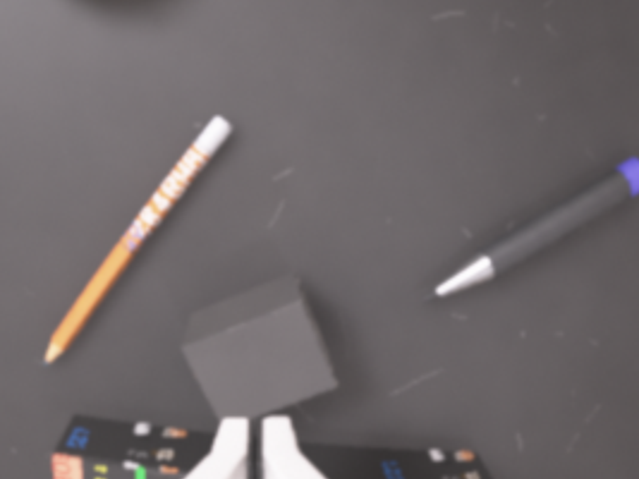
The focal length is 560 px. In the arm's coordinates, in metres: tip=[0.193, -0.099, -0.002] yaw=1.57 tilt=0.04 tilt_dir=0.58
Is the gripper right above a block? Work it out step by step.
Block: at (259, 350)
Where the gripper would land: (256, 376)
Error right in the picture ~ 0.001 m
Error up in the picture ~ 0.011 m
Picture right, in the arm's axes = (cos(yaw), sin(yaw)) = (cos(1.57), sin(1.57)) = (0.001, 1.000)
Picture up, in the arm's axes = (-sin(yaw), cos(yaw)) = (-1.000, 0.001)
Move = error right * picture right + error up * picture up = 0.001 * (0.001, 1.000) + 0.011 * (-1.000, 0.001) = (-0.011, 0.001) m
New position = tip + move = (0.193, -0.099) + (-0.011, 0.001) = (0.182, -0.098) m
Length of the move = sqrt((-0.011)**2 + 0.001**2) = 0.011 m
Lined up (within 0.02 m)? 0.011 < 0.02, so yes
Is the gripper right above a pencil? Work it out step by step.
Pencil: at (140, 233)
Where the gripper would land: (256, 376)
Error right in the picture ~ -0.047 m
Error up in the picture ~ 0.051 m
Picture right, in the arm's axes = (cos(yaw), sin(yaw)) = (cos(1.57), sin(1.57)) = (0.001, 1.000)
Picture up, in the arm's axes = (-sin(yaw), cos(yaw)) = (-1.000, 0.001)
Move = error right * picture right + error up * picture up = -0.047 * (0.001, 1.000) + 0.051 * (-1.000, 0.001) = (-0.051, -0.047) m
New position = tip + move = (0.193, -0.099) + (-0.051, -0.047) = (0.142, -0.146) m
Length of the move = sqrt((-0.051)**2 + (-0.047)**2) = 0.069 m
Lined up (within 0.02 m)? 0.069 >= 0.02, so no
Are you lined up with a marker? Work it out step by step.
Marker: at (546, 228)
Where the gripper would land: (256, 376)
Error right in the picture ~ 0.127 m
Error up in the picture ~ 0.051 m
Picture right, in the arm's axes = (cos(yaw), sin(yaw)) = (cos(1.57), sin(1.57)) = (0.001, 1.000)
Picture up, in the arm's axes = (-sin(yaw), cos(yaw)) = (-1.000, 0.001)
Move = error right * picture right + error up * picture up = 0.127 * (0.001, 1.000) + 0.051 * (-1.000, 0.001) = (-0.051, 0.127) m
New position = tip + move = (0.193, -0.099) + (-0.051, 0.127) = (0.142, 0.028) m
Length of the move = sqrt((-0.051)**2 + 0.127**2) = 0.137 m
Lined up (within 0.02 m)? 0.137 >= 0.02, so no
